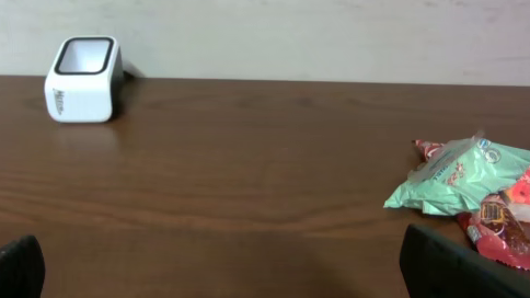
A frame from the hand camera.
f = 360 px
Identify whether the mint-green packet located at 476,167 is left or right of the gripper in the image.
I'd say right.
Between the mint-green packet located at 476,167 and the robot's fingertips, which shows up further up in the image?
In the image, the mint-green packet located at 476,167 appears further up.
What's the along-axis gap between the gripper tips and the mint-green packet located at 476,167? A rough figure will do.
Close to 8 inches.
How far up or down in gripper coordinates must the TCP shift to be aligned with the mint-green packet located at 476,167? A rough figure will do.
Shift 4 inches down.
